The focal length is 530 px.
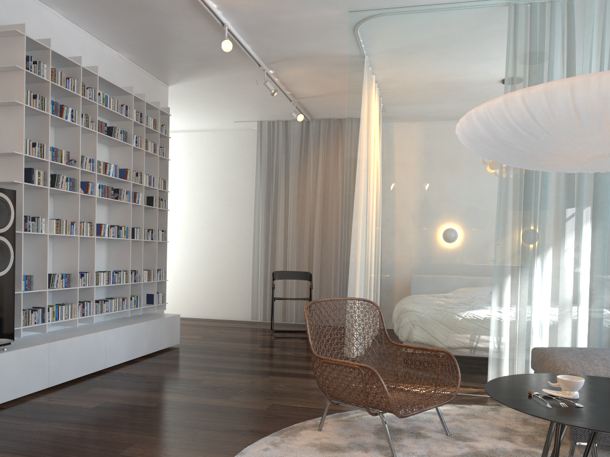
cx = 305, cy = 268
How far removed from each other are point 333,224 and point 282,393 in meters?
3.63

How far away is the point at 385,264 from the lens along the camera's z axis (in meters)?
3.88

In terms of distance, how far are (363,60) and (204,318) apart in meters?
4.89

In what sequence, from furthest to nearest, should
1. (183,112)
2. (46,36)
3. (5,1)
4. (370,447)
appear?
(183,112)
(46,36)
(5,1)
(370,447)

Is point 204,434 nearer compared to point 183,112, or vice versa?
point 204,434

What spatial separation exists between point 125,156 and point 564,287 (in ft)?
12.3

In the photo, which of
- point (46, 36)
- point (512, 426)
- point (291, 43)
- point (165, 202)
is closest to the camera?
point (512, 426)

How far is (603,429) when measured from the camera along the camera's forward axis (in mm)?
1558

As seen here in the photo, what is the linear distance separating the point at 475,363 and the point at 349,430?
51.2 inches

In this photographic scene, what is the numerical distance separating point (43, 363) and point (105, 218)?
1626mm

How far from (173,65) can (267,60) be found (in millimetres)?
945

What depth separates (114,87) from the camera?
14.8 ft

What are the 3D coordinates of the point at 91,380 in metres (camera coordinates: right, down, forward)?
(-1.58, 0.83, 3.90)

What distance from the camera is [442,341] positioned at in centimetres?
379

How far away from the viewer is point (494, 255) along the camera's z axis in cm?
370

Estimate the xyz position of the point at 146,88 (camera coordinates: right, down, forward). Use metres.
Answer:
(-1.61, -1.82, 5.34)

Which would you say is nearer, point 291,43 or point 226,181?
point 291,43

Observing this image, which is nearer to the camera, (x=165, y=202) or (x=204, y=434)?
(x=204, y=434)

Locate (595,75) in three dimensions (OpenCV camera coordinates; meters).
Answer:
(1.03, -0.69, 1.88)

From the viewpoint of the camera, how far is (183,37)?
446 centimetres

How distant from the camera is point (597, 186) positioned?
354cm

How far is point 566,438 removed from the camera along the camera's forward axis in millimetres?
2866

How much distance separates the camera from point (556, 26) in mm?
3583
